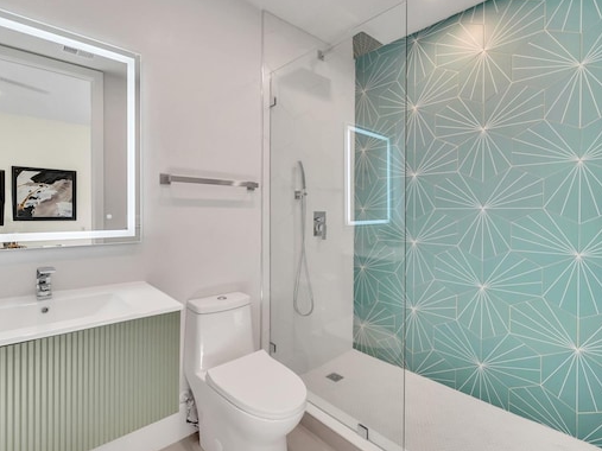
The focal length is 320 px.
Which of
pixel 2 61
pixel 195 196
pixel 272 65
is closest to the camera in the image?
pixel 2 61

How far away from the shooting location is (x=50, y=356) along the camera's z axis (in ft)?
3.32

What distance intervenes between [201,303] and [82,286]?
554mm

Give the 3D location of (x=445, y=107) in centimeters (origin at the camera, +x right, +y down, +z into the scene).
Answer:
(96, -80, 224)

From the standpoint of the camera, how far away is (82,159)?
1374mm

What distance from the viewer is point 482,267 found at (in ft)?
6.98

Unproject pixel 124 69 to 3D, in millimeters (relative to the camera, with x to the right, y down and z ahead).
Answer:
(-854, -751, 1457)

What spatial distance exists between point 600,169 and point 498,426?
1.48 metres

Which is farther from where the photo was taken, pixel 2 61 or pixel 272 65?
pixel 272 65

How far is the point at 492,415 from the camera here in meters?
2.00

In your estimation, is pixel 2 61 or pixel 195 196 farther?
pixel 195 196

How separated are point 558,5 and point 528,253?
1.35m

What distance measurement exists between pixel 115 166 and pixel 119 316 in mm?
735

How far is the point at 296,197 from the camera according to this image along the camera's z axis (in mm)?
2023

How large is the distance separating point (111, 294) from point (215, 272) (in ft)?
1.93

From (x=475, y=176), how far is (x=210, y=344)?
1885mm

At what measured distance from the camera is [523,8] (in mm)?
1947

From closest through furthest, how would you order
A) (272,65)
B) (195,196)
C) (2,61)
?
(2,61), (195,196), (272,65)

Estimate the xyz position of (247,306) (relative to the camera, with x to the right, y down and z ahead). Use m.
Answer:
(-0.31, 0.45, 1.78)

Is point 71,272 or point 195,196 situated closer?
point 71,272

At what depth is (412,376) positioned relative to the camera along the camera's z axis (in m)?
2.37

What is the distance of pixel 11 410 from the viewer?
953 millimetres

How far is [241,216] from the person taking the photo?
195 centimetres
